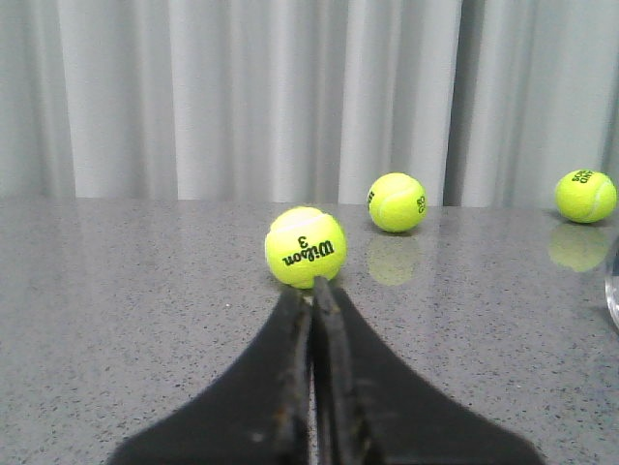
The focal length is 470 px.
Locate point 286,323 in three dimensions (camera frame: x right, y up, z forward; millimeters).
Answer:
(-5, -24, 100)

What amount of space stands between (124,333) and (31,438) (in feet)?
0.329

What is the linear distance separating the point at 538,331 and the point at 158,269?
0.319 meters

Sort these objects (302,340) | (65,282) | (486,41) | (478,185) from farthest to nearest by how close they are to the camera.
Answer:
1. (478,185)
2. (486,41)
3. (65,282)
4. (302,340)

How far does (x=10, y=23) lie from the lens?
0.642 meters

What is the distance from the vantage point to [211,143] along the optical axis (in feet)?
2.222

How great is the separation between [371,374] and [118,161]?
0.685 meters

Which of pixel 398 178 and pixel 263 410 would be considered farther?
pixel 398 178

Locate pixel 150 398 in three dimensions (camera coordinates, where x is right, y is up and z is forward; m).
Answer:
(-0.089, -0.104, 0.265)

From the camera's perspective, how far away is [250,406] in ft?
0.220

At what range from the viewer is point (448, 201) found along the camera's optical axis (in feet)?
2.290

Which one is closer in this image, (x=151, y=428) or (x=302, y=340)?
(x=151, y=428)

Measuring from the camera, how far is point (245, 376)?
0.077 metres

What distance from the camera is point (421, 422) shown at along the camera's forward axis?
0.063m

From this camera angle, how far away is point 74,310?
14.29 inches

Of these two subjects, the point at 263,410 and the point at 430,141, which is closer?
the point at 263,410

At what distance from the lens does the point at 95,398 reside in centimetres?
26.5

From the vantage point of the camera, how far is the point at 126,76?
667 millimetres

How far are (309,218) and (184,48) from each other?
1.199 ft

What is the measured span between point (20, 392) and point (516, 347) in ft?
1.004

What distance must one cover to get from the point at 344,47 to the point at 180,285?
394 millimetres

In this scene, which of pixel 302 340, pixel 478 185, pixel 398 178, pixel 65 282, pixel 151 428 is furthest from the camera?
pixel 478 185

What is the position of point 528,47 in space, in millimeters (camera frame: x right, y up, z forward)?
(293, 219, 643)
